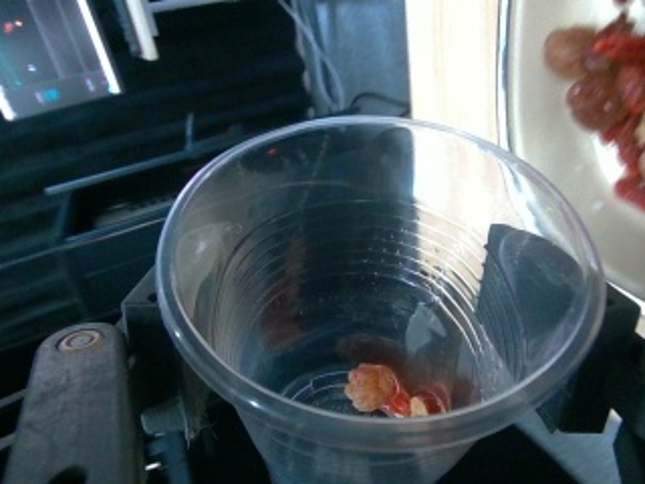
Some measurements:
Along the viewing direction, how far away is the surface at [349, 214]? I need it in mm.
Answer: 129 millimetres
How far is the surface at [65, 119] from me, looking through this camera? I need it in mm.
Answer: 1628 millimetres
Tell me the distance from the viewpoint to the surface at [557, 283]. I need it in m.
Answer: 0.085 metres
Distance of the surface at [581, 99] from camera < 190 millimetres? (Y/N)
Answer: Y
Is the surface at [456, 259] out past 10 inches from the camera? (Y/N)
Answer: N
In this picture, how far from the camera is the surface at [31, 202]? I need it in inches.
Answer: 65.5 inches
